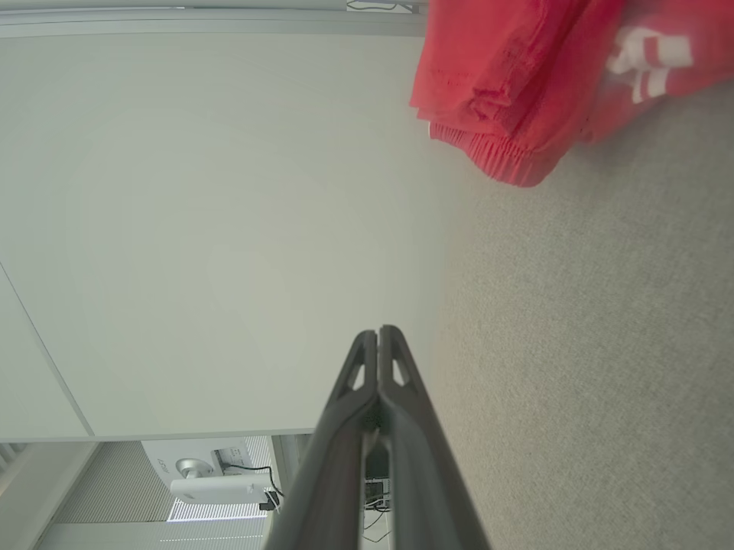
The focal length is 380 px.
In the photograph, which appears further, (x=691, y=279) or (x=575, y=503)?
(x=575, y=503)

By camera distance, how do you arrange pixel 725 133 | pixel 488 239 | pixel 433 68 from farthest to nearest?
pixel 488 239
pixel 433 68
pixel 725 133

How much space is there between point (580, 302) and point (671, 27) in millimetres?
128

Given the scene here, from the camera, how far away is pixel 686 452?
5.55 inches

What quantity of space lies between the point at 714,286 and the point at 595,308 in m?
0.060

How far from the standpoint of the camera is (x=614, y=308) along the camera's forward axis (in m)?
0.177

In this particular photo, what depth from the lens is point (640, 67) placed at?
0.410ft

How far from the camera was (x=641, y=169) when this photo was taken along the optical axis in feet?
0.535

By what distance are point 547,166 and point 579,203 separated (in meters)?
0.046

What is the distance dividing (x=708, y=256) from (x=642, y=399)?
0.227ft

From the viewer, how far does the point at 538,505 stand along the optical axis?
252 millimetres

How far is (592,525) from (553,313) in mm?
124

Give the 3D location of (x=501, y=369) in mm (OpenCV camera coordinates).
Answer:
(111, 78, 302)

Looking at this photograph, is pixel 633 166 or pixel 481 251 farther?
pixel 481 251

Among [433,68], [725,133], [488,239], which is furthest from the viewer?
[488,239]

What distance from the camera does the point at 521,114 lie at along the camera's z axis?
15.7cm

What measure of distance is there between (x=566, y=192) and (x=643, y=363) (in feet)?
0.335

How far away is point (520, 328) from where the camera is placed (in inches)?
10.46

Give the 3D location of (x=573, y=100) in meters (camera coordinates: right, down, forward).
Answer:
(0.082, -0.070, 0.151)

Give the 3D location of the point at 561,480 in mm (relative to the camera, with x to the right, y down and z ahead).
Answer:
(122, 129, 221)

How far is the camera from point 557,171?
0.726ft

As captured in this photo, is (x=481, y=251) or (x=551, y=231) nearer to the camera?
(x=551, y=231)

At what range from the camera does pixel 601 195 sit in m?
0.187
